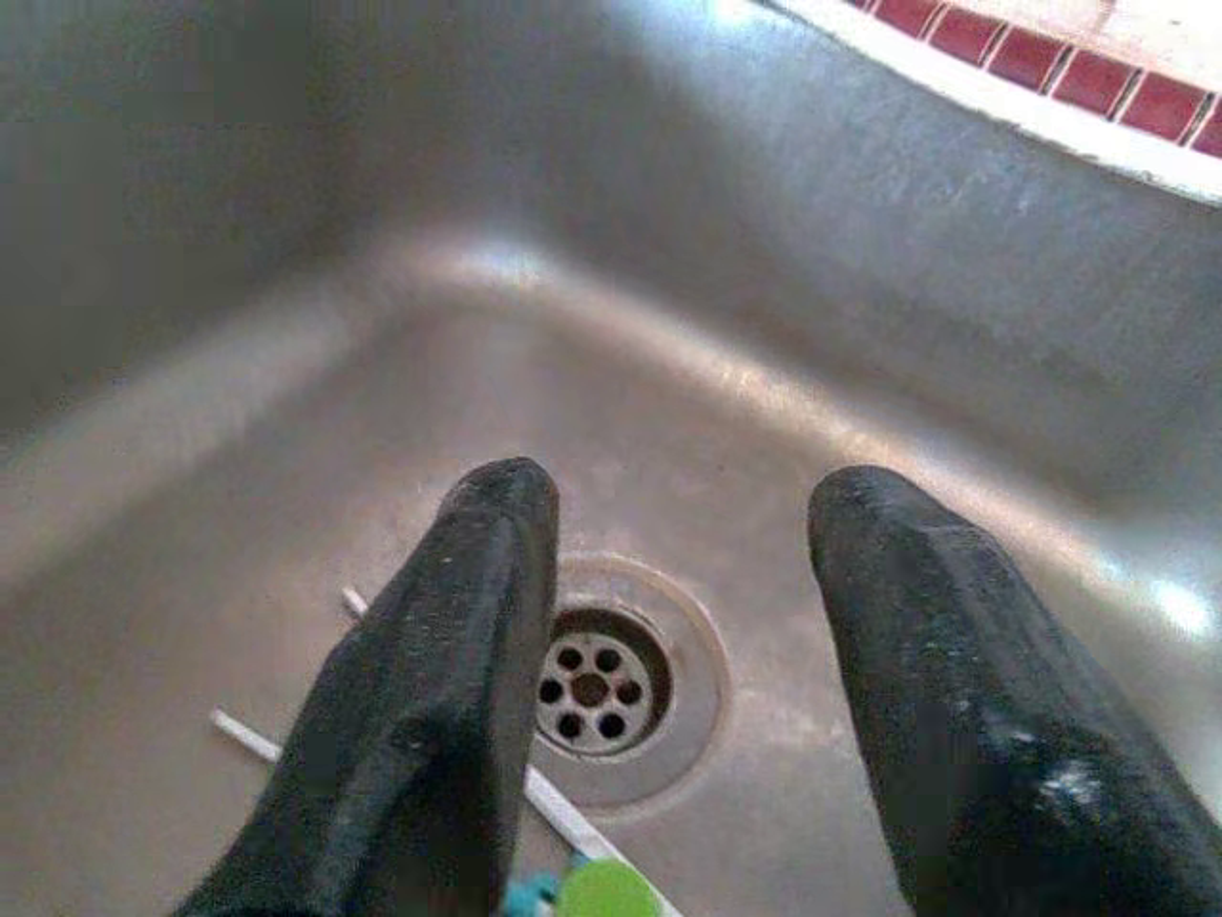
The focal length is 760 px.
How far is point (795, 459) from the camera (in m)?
0.308
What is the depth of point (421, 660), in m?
0.061
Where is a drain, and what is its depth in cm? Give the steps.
Pixel: (604, 688)
Endpoints: (597, 754), (613, 611)
Apparent size = √((613 − 597)² + (754 − 611)²) = 144 px
Real size ≈ 4.8 cm
Distance from the camera = focal length × real size ÷ apparent size = 760 × 4.8 ÷ 144 = 25.3 cm
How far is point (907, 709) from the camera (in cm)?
6.5
